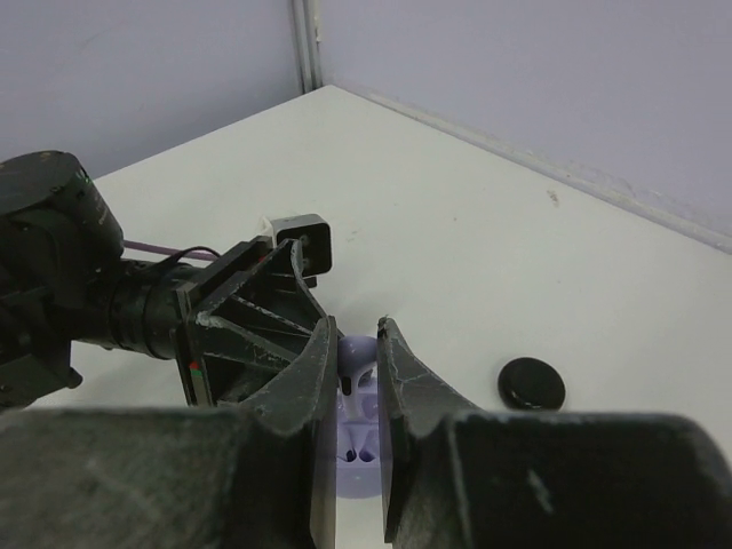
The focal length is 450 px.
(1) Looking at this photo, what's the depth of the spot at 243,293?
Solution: 22.7 centimetres
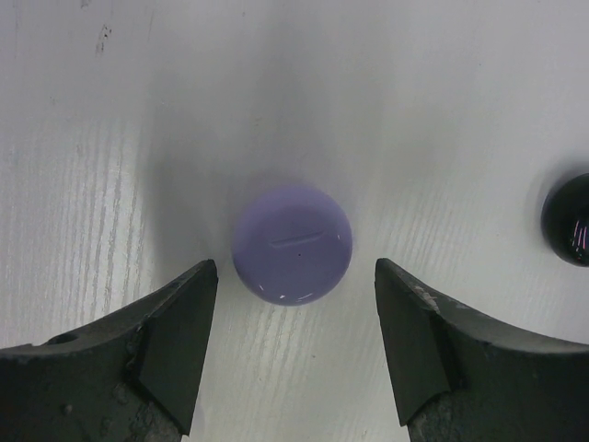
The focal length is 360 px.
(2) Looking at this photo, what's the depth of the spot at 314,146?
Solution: 15.1 centimetres
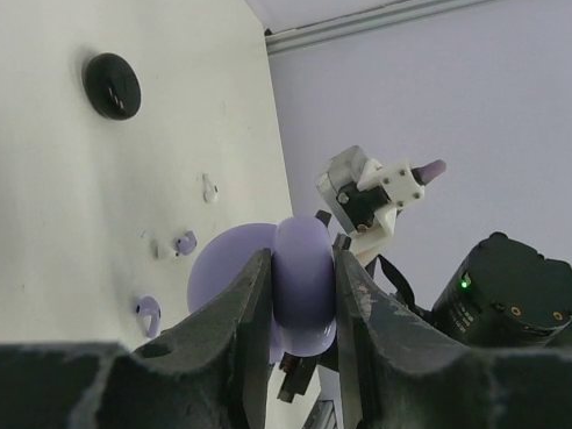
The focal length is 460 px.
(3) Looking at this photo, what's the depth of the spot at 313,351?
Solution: 14.8 centimetres
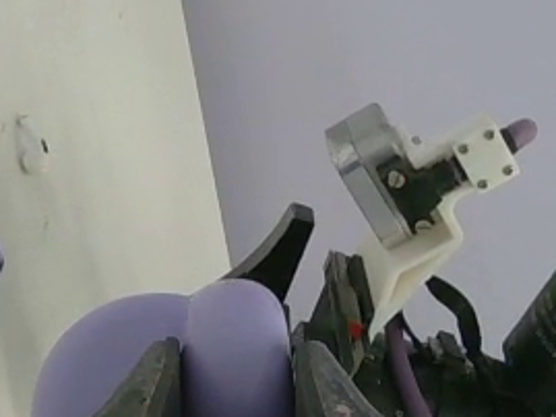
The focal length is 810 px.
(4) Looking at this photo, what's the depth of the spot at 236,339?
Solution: 13.9 centimetres
